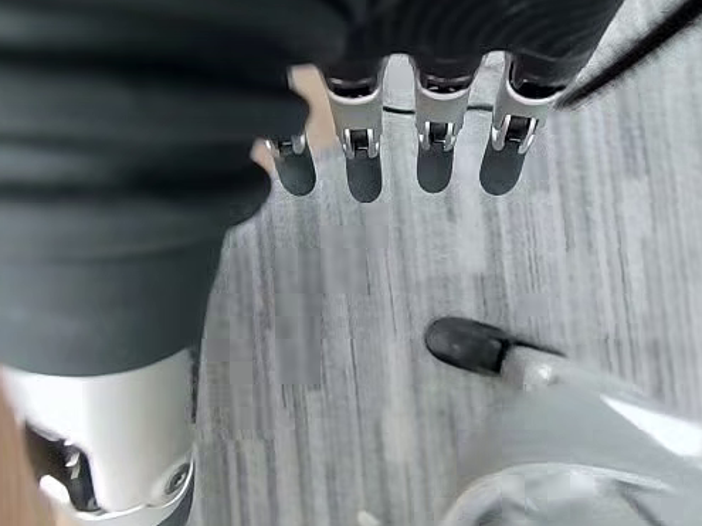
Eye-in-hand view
[request] Is the surface at (582, 118) less than 1000mm away from where the picture was taken?
[A] Yes [B] No
[reply] [A]
[request] How far back from the lens is the surface at (529, 136)?
[A] 639mm [B] 162mm [C] 405mm [D] 256mm
[reply] [B]
[request] In terms of distance from the camera, by what margin does the surface at (264, 353) exceed the surface at (545, 80)?
[A] 1058mm [B] 289mm [C] 553mm
[reply] [C]
[request] closer to camera: the surface at (20, 57) or the surface at (627, 335)?
[A] the surface at (627, 335) [B] the surface at (20, 57)
[reply] [B]
